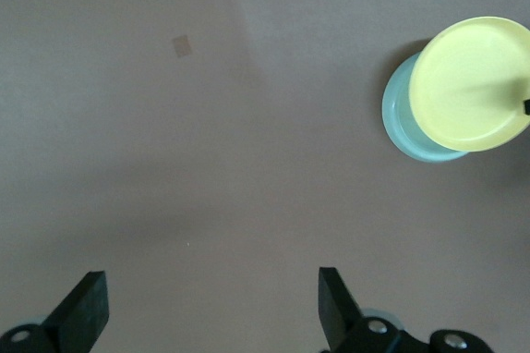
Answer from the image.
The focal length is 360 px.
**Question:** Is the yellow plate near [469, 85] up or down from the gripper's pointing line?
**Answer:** Go up.

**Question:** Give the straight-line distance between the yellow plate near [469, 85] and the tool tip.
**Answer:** 45 centimetres, roughly.

